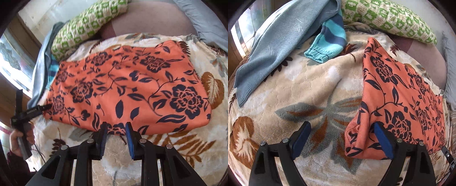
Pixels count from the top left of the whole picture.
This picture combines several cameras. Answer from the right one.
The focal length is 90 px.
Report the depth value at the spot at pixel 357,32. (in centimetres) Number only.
23.9

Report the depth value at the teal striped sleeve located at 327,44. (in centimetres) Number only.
19.3

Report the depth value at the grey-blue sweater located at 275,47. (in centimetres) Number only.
14.1

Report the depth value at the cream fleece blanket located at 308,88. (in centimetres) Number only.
13.9

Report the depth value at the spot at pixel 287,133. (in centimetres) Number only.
10.2

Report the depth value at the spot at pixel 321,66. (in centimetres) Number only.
15.9

